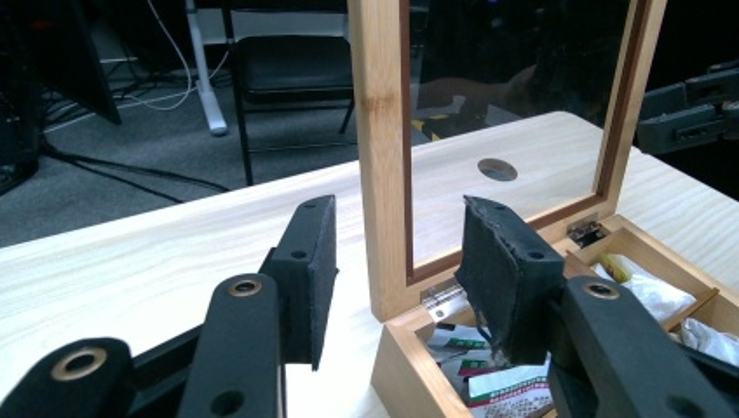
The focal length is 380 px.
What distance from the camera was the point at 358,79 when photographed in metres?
0.165

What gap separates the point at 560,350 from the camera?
0.070 metres

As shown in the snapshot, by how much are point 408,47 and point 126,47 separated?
2171 mm

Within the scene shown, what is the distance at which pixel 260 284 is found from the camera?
0.236ft

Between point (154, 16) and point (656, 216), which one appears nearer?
point (656, 216)

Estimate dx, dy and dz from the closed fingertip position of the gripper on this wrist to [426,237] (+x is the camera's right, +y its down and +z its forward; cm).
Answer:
(2.3, 0.9, 10.5)

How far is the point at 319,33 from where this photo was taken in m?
1.494

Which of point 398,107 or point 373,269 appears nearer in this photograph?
point 398,107

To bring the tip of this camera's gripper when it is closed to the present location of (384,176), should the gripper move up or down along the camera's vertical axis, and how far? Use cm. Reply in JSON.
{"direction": "up", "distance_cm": 2.3}

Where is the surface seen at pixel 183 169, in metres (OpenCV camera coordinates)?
(-0.697, -0.148, 1.415)

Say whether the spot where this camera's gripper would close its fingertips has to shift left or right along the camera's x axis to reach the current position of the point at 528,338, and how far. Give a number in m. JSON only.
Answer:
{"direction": "right", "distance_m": 0.023}

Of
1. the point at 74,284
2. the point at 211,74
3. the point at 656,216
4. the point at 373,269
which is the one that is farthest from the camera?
the point at 211,74

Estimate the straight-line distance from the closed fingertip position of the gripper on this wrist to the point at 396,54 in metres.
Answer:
0.091

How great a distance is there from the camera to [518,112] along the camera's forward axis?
0.738ft

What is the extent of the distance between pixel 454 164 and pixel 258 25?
1404mm

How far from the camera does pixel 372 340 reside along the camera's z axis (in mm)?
284

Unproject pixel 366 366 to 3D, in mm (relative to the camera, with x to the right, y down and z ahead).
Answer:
(-2, 112, 268)

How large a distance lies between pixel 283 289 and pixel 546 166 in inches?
9.18

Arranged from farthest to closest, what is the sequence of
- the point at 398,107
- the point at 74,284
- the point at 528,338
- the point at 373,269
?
1. the point at 74,284
2. the point at 373,269
3. the point at 398,107
4. the point at 528,338

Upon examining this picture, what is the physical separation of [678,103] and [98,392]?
37.0cm

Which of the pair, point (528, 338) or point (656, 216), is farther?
point (656, 216)

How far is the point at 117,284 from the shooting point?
0.297 m

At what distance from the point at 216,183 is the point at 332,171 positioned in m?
1.069

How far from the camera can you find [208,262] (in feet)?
1.060

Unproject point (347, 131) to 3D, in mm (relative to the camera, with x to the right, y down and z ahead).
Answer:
(-100, -356, 1735)

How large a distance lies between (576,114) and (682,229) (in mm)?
282

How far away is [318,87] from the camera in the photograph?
3.705 ft
